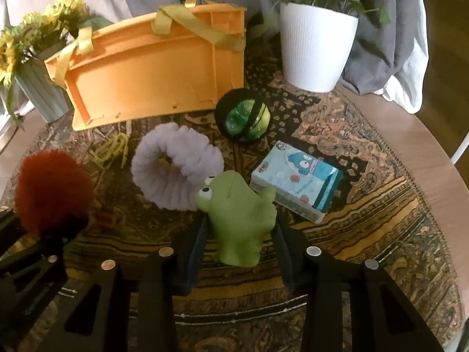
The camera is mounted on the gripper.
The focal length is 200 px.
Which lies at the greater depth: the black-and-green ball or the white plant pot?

the white plant pot

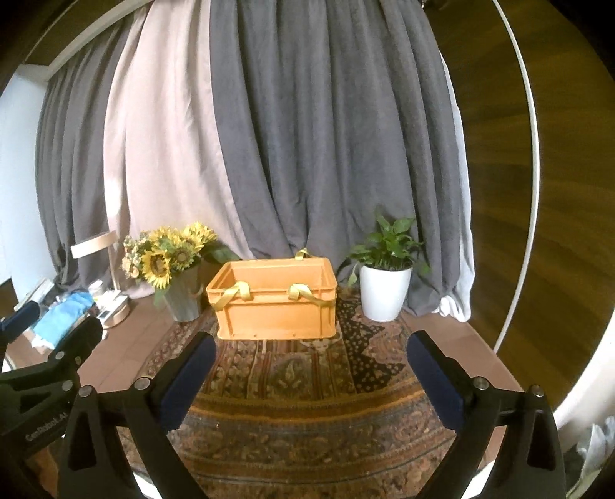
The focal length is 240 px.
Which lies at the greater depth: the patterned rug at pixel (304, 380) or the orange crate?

the orange crate

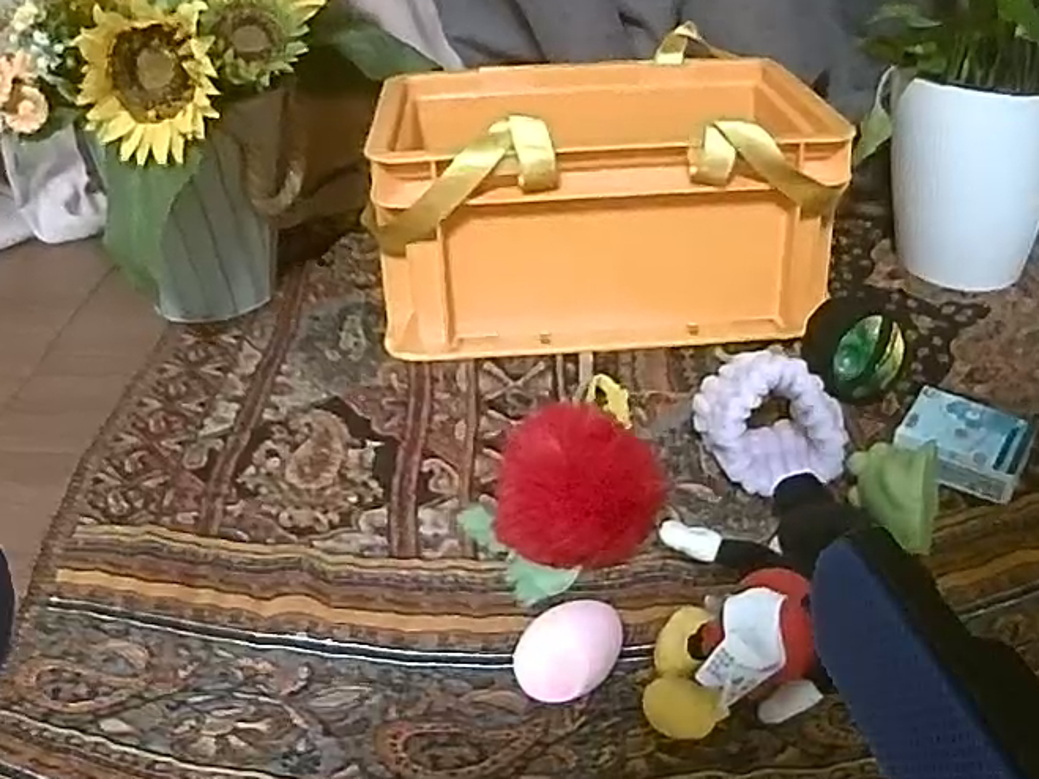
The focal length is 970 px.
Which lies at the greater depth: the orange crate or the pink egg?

the orange crate

